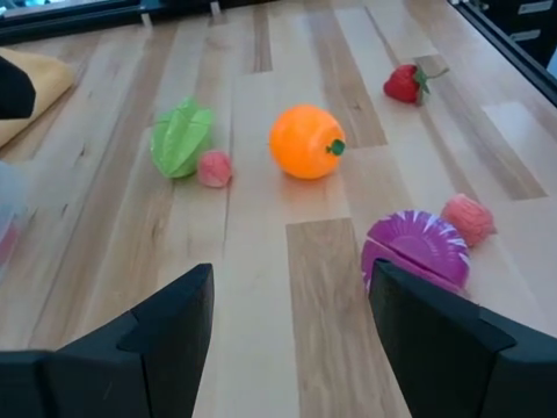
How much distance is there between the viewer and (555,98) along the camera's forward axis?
334 millimetres

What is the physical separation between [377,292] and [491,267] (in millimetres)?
163

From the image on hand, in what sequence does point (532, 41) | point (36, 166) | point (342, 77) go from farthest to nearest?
1. point (532, 41)
2. point (342, 77)
3. point (36, 166)

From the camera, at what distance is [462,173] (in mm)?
285

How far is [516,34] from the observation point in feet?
2.043

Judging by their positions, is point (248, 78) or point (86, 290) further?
point (248, 78)

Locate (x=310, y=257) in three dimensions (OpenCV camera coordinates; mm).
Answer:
(20, 31, 246)

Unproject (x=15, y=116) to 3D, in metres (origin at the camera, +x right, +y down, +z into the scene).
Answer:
(-0.161, -0.057, 0.219)

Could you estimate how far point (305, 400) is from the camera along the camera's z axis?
18.8cm

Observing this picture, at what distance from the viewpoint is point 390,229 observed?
0.664ft

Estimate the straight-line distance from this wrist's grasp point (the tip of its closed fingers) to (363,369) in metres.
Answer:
0.114

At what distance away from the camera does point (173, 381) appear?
7.1 cm

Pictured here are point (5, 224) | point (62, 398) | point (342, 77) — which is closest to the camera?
point (62, 398)

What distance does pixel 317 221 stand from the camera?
0.876 ft

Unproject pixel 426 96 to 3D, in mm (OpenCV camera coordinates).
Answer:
(136, -103, 356)

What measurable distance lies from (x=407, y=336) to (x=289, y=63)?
395 mm

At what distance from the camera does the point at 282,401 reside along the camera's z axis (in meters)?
0.188

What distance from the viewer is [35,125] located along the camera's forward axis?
1.302ft

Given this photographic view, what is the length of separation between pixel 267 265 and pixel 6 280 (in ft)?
0.619

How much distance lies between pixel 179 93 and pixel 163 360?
0.387m

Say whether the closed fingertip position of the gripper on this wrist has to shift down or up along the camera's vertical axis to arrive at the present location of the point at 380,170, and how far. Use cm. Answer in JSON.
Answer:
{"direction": "up", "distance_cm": 5.0}

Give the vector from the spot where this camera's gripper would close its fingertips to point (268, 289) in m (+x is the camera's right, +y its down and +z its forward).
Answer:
(-0.009, 0.030, 0.123)

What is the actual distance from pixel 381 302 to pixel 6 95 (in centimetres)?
22.8

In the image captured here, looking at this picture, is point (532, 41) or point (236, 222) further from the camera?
point (532, 41)

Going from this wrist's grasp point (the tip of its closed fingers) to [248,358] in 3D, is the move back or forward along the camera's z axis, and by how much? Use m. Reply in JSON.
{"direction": "forward", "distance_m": 0.095}

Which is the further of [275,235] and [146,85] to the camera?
[146,85]
